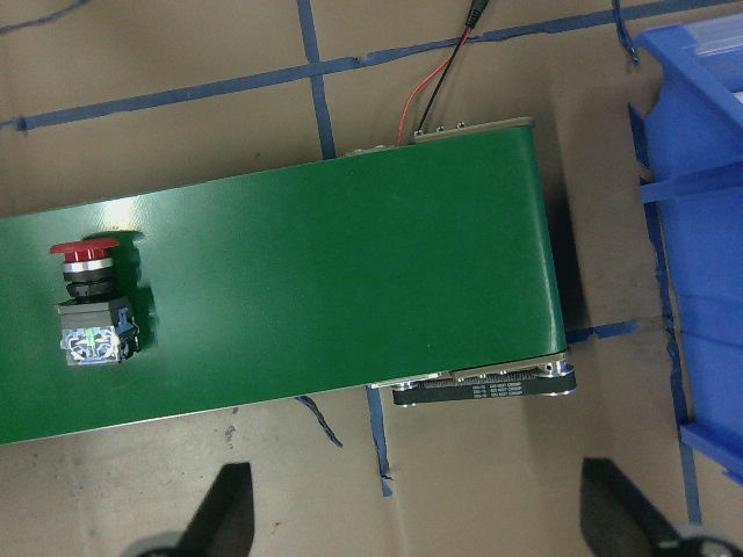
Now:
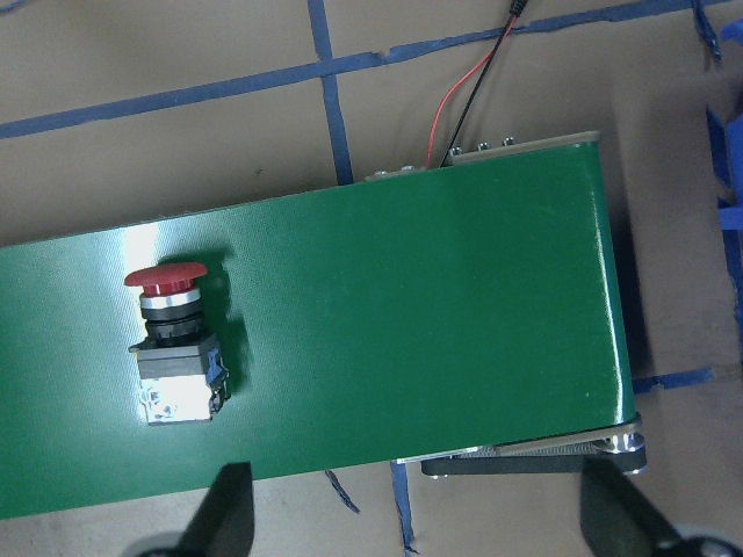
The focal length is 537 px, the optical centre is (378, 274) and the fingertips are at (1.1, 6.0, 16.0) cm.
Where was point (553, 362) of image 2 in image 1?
[496, 303]
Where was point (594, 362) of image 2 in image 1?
[529, 303]
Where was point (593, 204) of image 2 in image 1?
[528, 175]
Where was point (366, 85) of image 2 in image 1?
[347, 83]
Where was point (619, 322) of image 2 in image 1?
[551, 270]
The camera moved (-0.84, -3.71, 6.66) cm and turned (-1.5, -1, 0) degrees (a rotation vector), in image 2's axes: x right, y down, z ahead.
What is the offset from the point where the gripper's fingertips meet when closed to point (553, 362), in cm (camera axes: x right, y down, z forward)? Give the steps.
Same point in image 1: (496, 303)
Lens distortion: small
With the camera's turn undone = (496, 303) rotated by (1.5, 1, 0) degrees = (506, 289)
Shift in y = 289 - 362 = -73 px
Pixels from centre = 289 - 274 = 15 px
Depth = (focal length * move down - pixels from centre * move ahead) / shift = (537 * (-3.71) - 15 * 6.66) / (-73) = (-1992.27 - 99.9) / (-73) = -2092.17 / (-73) = 28.7 cm
Right of the camera = (x - centre x) * depth / focal length = (553 - 378) * 28.7 / 537 = 9.4 cm
Down from the camera = (y - centre y) * depth / focal length = (362 - 274) * 28.7 / 537 = 4.7 cm
From the fingertips = (right, down, depth) - fingertips = (9.4, 4.7, 28.7) - (1.1, 6.0, 16.0) = (8.3, -1.3, 12.7) cm
Between the fingers? no
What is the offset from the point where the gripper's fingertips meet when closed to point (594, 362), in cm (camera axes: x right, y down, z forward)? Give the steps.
Same point in image 1: (529, 303)
Lens distortion: small
With the camera's turn undone = (529, 303) rotated by (1.5, 1, 0) degrees = (539, 289)
Shift in y = 289 - 362 = -73 px
Pixels from centre = 289 - 274 = 15 px
Depth = (focal length * move down - pixels from centre * move ahead) / shift = (537 * (-3.71) - 15 * 6.66) / (-73) = (-1992.27 - 99.9) / (-73) = -2092.17 / (-73) = 28.7 cm
Right of the camera = (x - centre x) * depth / focal length = (594 - 378) * 28.7 / 537 = 11.5 cm
Down from the camera = (y - centre y) * depth / focal length = (362 - 274) * 28.7 / 537 = 4.7 cm
From the fingertips = (right, down, depth) - fingertips = (11.5, 4.7, 28.7) - (1.1, 6.0, 16.0) = (10.4, -1.3, 12.7) cm
Between the fingers? no
